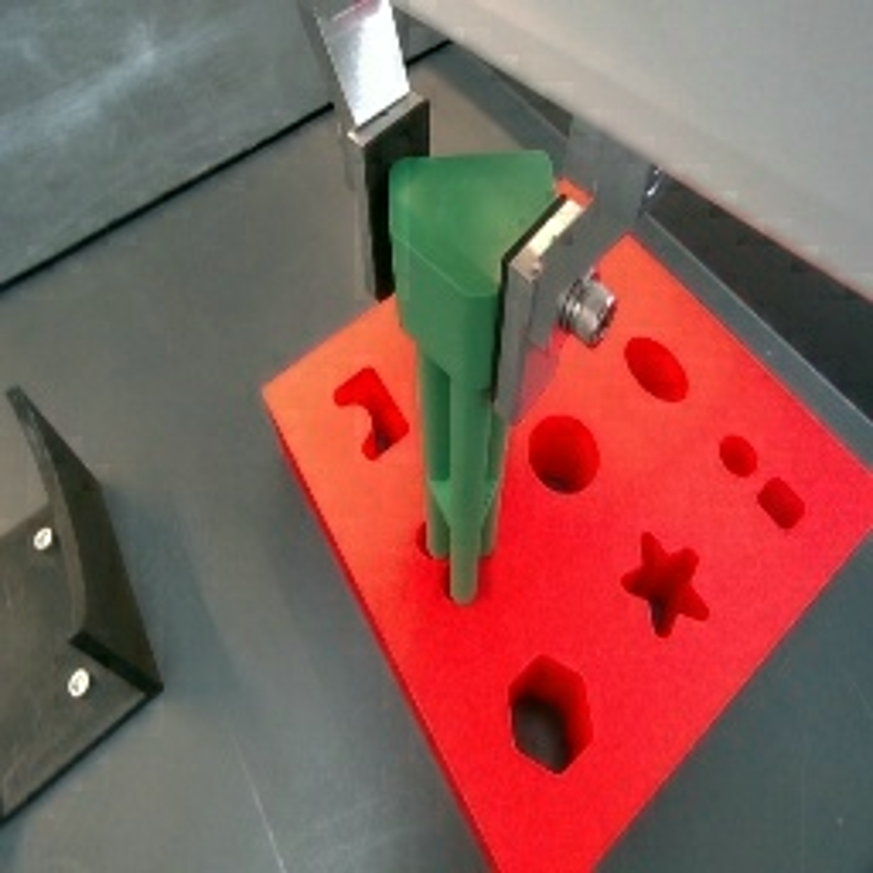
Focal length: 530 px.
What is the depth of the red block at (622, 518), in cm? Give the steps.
Actual size ≈ 23.6 cm
Edge pixels: (379, 640), (818, 421)
Size in pixels = sqrt((818 - 379)^2 + (640 - 421)^2) = 491 px
Distance = focal length * actual size / size in pixels = 530 * 23.6 / 491 = 25.5 cm
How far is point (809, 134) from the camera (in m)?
0.059
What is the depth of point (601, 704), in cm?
21.8
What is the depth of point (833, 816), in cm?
24.1
